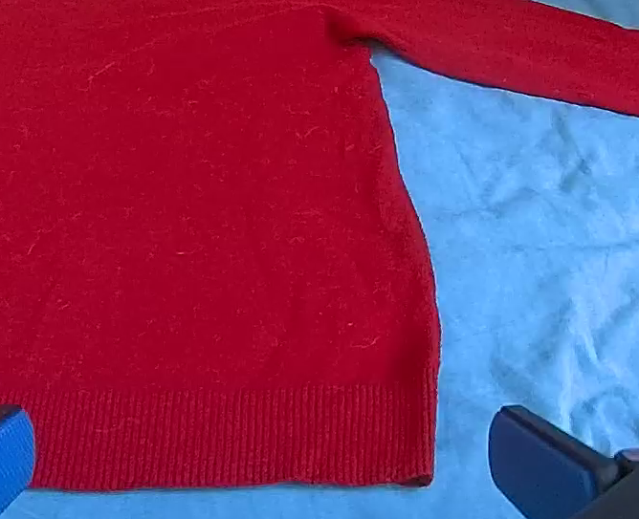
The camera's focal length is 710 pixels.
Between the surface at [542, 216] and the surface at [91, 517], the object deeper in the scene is the surface at [542, 216].
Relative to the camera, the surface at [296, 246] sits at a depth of thirty-seven centimetres.
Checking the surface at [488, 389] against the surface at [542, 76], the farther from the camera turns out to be the surface at [542, 76].
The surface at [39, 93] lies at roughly forty-six centimetres from the camera.
